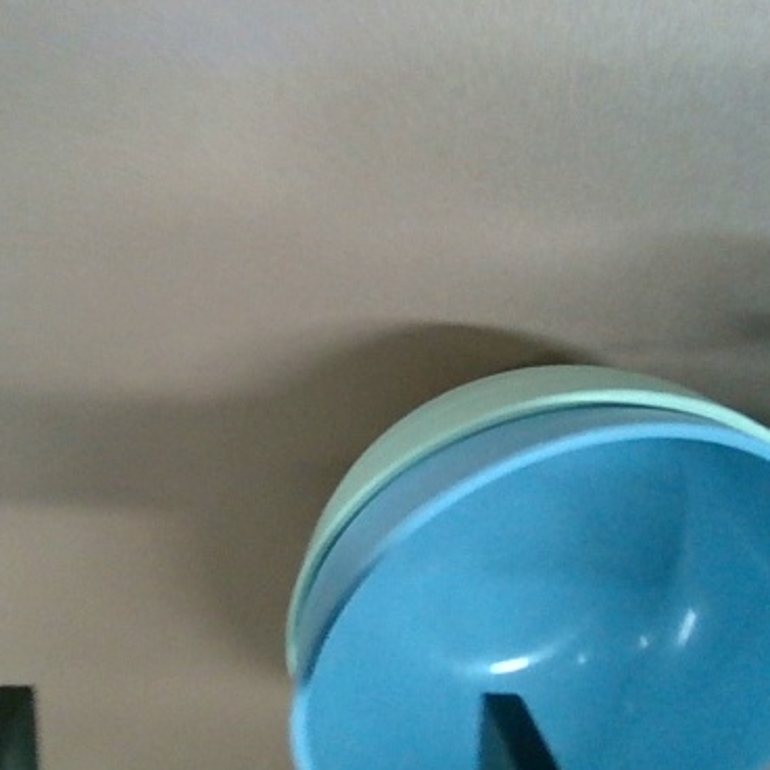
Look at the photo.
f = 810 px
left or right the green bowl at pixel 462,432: right
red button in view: no
